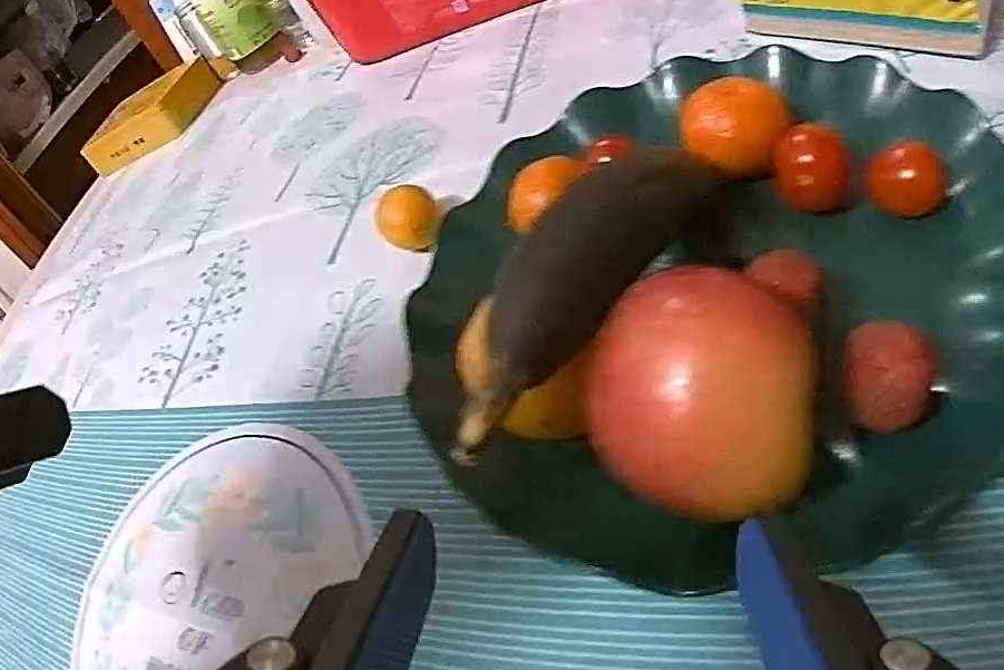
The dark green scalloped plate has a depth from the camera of 20 centimetres.
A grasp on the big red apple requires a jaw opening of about 6 centimetres.
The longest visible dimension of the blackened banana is 10 centimetres.
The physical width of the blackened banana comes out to 3 centimetres.
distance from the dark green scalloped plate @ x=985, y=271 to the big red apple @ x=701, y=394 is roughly 12 centimetres
